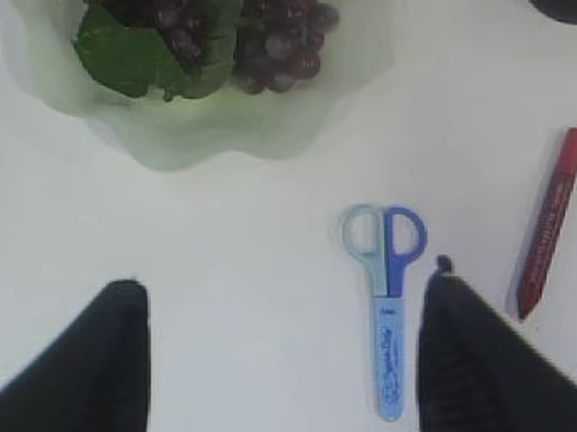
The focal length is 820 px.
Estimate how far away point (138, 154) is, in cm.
47.2
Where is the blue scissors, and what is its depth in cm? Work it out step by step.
Location: (379, 257)
Edges: (384, 210), (384, 419)
Apparent size = 419 - 210 = 209 px
Real size ≈ 12.0 cm
Distance from the camera = focal length × real size / apparent size = 820 × 12.0 / 209 = 47.1 cm
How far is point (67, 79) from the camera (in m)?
0.467
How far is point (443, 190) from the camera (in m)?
0.518
